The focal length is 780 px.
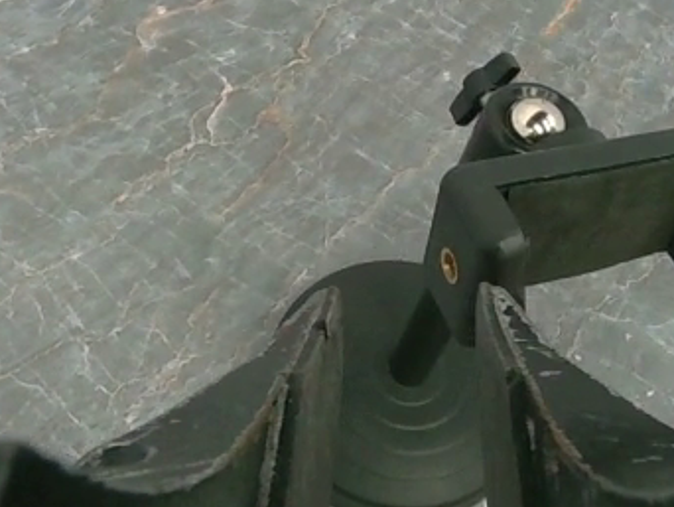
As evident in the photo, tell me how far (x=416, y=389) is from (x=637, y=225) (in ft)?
0.521

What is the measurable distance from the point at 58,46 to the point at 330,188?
6.25 inches

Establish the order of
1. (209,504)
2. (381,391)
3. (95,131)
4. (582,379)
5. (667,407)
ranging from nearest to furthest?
(209,504) → (582,379) → (381,391) → (667,407) → (95,131)

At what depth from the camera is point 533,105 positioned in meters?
0.184

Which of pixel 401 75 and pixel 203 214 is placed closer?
pixel 203 214

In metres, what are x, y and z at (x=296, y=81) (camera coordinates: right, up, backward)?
(-0.021, 0.092, -0.415)

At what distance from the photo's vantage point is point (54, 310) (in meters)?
0.330

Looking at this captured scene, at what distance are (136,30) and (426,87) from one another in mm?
159

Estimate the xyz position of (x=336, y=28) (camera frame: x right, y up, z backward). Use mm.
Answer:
(0, 130, -442)

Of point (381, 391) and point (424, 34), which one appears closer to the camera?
point (381, 391)

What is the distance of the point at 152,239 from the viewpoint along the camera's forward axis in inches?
13.90

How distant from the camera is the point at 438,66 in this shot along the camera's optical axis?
43.7 cm

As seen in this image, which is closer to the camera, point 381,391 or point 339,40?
point 381,391

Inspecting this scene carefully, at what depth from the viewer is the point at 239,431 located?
86 mm

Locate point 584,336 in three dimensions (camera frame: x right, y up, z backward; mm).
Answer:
(117, -39, -356)

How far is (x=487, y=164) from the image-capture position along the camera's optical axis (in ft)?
0.494

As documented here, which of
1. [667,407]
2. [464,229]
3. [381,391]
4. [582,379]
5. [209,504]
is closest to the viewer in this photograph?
[209,504]

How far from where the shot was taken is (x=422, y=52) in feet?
1.447

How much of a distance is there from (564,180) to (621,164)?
1.4 cm

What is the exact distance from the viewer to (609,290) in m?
0.371

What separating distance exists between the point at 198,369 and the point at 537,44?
0.285m

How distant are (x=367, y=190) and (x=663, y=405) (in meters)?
0.172

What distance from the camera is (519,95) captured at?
0.187m
